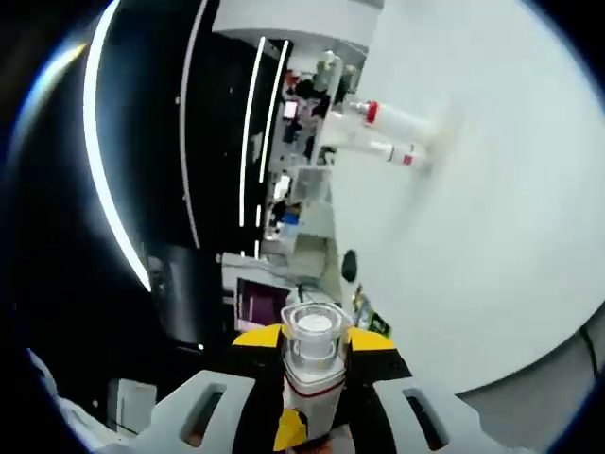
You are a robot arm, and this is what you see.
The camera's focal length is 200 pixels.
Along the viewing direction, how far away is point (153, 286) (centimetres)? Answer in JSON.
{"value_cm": 62.4}
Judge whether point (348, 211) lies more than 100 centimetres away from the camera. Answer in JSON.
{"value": false}
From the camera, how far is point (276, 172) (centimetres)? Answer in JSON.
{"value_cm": 453.6}
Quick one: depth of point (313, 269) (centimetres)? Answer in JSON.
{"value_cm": 377.3}
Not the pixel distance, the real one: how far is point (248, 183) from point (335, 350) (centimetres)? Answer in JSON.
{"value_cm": 496.8}
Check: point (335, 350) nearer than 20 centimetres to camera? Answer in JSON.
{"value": true}
